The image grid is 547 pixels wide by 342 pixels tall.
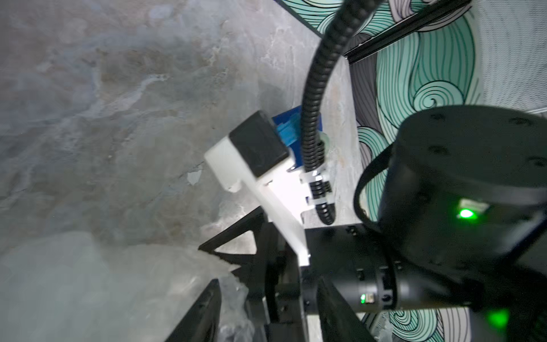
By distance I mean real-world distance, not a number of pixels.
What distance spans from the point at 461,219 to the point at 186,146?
0.239 metres

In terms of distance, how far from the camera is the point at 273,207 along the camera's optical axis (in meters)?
0.118

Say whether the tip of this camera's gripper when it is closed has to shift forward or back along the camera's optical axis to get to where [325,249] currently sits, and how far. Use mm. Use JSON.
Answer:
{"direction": "forward", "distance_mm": 39}

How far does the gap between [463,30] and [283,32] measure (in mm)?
491

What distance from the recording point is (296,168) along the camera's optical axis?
0.137 metres

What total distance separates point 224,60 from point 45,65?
0.186 m

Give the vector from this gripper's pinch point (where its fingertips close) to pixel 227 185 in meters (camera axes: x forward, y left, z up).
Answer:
(0.025, 0.027, 0.044)

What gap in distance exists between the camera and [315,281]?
123 millimetres

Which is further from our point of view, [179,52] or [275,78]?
[275,78]

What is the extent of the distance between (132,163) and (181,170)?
4.7 cm

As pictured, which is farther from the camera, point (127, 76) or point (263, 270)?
point (127, 76)

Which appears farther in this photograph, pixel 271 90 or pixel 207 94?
pixel 271 90

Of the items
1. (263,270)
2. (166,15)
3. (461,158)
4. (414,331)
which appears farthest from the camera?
(414,331)

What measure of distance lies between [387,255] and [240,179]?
0.108 metres

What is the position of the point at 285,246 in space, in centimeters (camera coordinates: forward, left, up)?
(13.6, -1.1, -4.8)

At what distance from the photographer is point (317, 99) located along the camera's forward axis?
0.097 meters

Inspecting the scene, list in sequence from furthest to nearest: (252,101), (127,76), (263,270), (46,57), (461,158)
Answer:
1. (252,101)
2. (127,76)
3. (46,57)
4. (263,270)
5. (461,158)

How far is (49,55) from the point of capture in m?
0.160

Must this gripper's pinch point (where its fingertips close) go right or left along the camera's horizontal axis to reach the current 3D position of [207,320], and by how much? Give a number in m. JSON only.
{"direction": "left", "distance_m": 0.023}

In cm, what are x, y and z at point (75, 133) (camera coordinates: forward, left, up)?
(16.5, 16.8, 3.4)

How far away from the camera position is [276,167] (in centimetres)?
11.7

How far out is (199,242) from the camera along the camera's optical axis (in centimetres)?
22.8

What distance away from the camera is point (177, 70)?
231 mm

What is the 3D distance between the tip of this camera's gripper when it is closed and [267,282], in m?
0.018

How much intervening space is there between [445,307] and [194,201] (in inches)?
9.17

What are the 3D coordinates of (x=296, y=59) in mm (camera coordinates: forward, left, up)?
(419, -59, 236)

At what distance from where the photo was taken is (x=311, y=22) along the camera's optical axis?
1.651 ft
